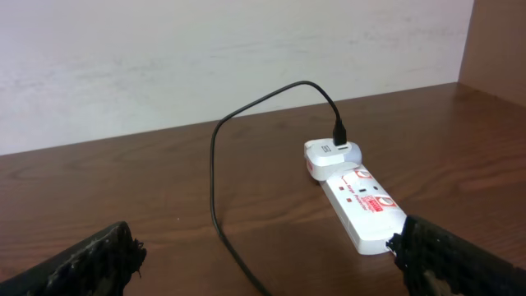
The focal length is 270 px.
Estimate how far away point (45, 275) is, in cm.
5.8
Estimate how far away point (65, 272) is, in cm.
6.2
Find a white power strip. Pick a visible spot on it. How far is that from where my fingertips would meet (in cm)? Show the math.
Where the fingertips would meet: pixel (260, 244), depth ≈ 9.5 cm
White power strip: pixel (371, 215), depth ≈ 28.8 cm
Ahead = object depth - fingertip depth = 28.8 - 9.5 = 19.3 cm
Right of the fingertips ≈ 12.1 cm
Down from the fingertips ≈ 3.9 cm
Distance = √(ahead² + right² + down²) = √(19.3² + 12.1² + 3.9²) = 23.1 cm
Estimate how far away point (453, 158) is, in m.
0.398
